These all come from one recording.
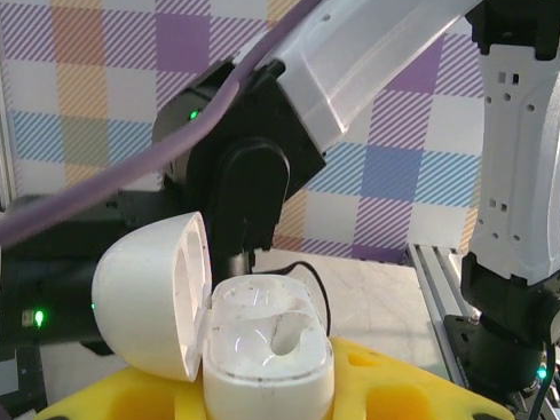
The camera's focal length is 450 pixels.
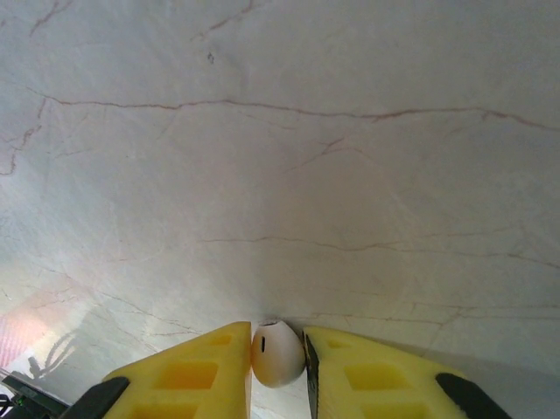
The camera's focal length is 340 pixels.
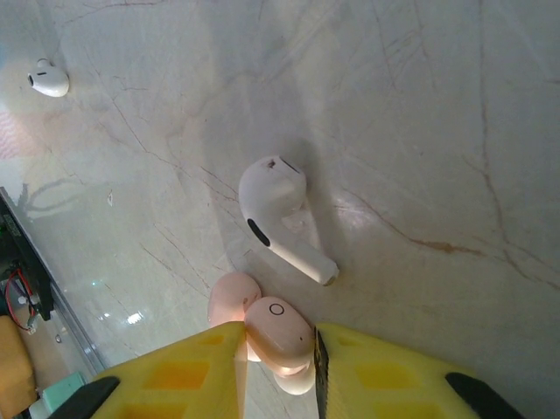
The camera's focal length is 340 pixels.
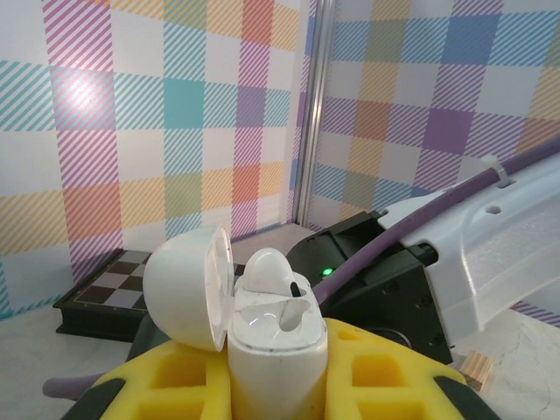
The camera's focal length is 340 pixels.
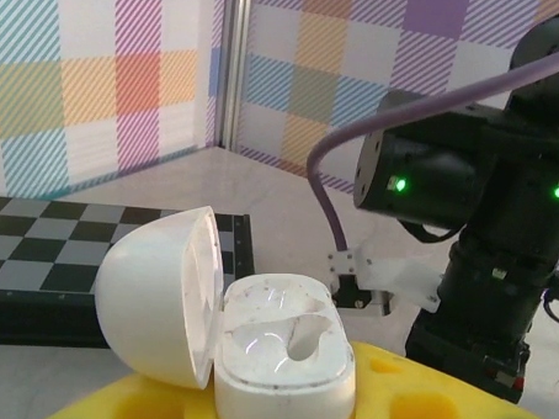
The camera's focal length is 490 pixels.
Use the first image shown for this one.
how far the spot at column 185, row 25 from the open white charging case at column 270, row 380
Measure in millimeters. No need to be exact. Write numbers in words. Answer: Seven hundred twelve millimetres.
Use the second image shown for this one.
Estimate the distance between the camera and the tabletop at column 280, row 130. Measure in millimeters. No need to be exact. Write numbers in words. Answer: Sixty-one millimetres.
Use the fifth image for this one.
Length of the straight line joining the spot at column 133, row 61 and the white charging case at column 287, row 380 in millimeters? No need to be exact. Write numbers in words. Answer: Seven hundred nineteen millimetres.
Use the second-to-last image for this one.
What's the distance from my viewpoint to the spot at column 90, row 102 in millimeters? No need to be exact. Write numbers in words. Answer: Five hundred seventeen millimetres.
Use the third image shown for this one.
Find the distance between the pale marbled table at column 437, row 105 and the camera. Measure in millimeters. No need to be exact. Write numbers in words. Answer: Fifty-nine millimetres.
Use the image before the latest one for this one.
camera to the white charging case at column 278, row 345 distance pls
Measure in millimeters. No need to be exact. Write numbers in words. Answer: Sixty millimetres.
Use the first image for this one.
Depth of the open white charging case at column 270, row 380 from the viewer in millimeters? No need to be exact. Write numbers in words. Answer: Sixty-five millimetres.
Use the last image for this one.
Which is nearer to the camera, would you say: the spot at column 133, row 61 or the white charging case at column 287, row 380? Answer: The white charging case at column 287, row 380.
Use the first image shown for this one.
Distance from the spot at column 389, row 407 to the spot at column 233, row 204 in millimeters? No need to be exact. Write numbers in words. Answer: One hundred thirty-four millimetres.
